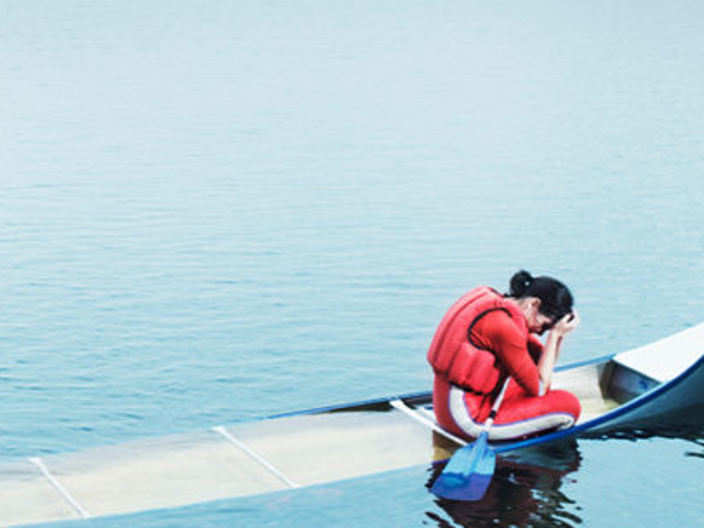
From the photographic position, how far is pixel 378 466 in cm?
1543

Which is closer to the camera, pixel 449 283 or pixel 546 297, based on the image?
pixel 546 297

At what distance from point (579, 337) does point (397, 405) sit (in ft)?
17.1

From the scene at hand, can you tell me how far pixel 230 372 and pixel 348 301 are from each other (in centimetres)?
412

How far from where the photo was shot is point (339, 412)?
1684 cm

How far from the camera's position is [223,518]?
14.3m

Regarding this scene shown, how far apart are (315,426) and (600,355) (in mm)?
5750

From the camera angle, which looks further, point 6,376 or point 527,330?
point 6,376

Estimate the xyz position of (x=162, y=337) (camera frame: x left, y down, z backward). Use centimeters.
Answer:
(271, 106, -2068)

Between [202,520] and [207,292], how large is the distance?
30.6ft

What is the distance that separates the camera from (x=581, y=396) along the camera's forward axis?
59.6 ft

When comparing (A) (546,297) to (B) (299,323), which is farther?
(B) (299,323)

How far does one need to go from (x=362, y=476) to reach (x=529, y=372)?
7.20 ft

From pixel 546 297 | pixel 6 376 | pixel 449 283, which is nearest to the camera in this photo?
pixel 546 297

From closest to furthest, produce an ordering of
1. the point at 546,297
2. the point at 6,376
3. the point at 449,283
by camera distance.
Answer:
the point at 546,297, the point at 6,376, the point at 449,283

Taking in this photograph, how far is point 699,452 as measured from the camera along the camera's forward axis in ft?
56.0

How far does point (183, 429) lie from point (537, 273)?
31.8ft

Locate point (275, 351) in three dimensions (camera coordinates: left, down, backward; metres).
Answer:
(1.07, 1.23, -20.32)

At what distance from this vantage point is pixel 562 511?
49.5 ft

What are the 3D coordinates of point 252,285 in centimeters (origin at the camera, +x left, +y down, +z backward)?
(163, 36, -2380)

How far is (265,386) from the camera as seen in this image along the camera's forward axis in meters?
18.8

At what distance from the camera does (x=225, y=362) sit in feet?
64.8

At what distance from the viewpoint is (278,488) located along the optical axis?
14.7 metres
